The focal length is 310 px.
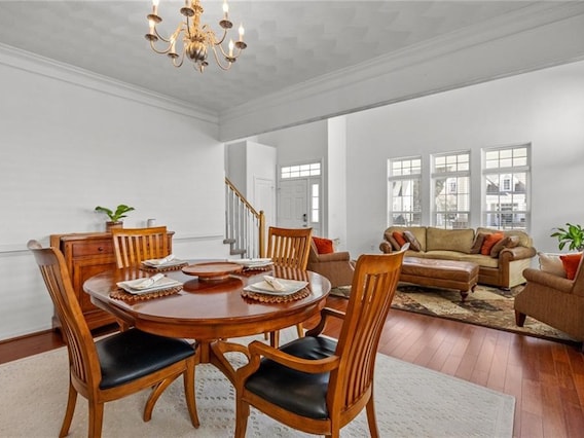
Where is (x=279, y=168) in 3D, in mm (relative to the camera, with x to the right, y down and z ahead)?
(-331, -1294, 7962)

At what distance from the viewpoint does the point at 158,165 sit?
158 inches

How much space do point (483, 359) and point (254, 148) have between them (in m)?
6.01

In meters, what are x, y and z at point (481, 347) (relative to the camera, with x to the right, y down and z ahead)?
(1.67, 1.13, 2.77)

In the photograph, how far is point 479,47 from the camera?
2626 millimetres

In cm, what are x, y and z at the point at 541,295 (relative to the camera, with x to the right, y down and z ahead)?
(229, 70, 290)

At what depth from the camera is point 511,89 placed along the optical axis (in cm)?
565

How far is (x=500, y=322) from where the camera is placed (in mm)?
3359

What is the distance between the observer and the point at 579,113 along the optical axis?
16.6ft

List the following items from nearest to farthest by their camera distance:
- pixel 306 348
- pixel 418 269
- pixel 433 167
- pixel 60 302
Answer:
pixel 60 302
pixel 306 348
pixel 418 269
pixel 433 167

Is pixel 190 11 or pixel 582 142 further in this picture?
pixel 582 142

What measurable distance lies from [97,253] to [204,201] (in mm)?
1761

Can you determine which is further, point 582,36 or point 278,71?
point 278,71

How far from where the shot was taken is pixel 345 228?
7659mm

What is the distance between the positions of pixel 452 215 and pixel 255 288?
6012 millimetres

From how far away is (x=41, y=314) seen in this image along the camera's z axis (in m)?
3.10

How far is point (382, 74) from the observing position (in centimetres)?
314

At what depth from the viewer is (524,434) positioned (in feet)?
5.56

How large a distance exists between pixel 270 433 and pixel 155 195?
126 inches

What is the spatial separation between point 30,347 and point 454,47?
453cm

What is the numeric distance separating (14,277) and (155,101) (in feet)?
8.03

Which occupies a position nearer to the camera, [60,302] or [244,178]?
[60,302]

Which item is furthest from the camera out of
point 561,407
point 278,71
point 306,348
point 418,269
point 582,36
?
point 418,269
